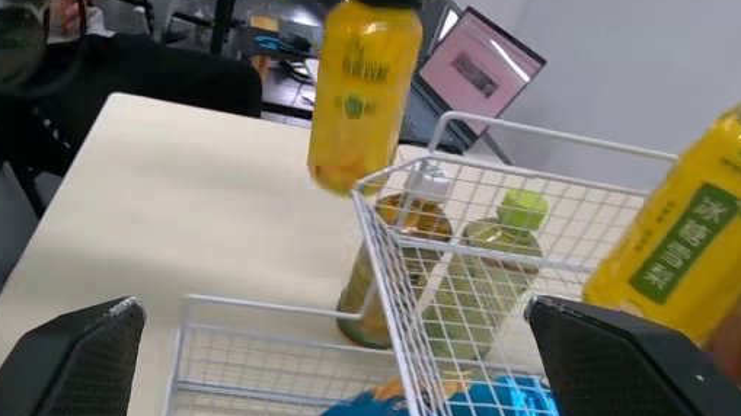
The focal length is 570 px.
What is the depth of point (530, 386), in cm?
29.6
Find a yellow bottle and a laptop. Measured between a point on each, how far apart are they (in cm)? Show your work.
Yellow bottle: at (370, 41), depth ≈ 32.0 cm
Laptop: at (476, 70), depth ≈ 117.7 cm
Difference across the image ≈ 42.7 cm
Depth difference = 117.7 - 32.0 = 85.7 cm
Straight-line distance = sqrt(difference across the image^2 + depth difference^2) = sqrt(42.7^2 + 85.7^2) = 95.7 cm
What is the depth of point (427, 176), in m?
0.362
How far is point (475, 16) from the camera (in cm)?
123.6
